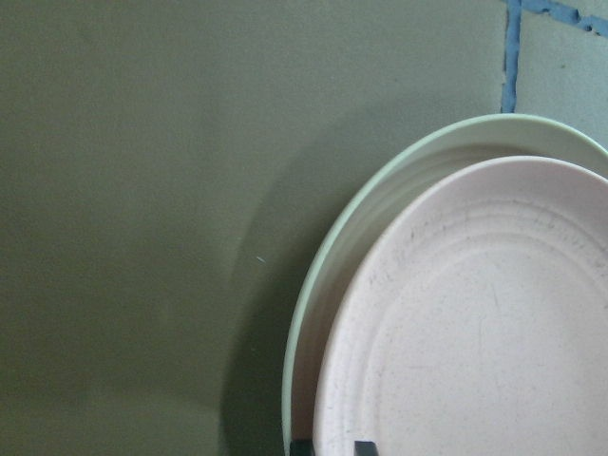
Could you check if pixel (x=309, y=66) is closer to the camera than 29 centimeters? yes
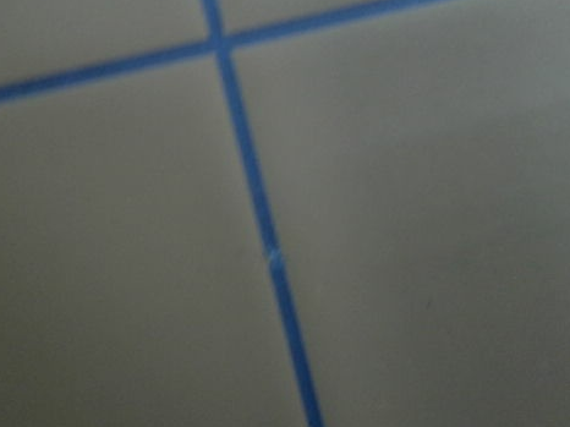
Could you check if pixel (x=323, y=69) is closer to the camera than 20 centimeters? no
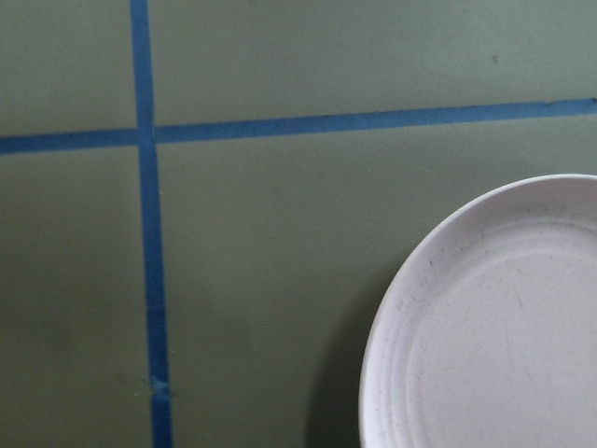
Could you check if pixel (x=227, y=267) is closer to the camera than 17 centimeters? no
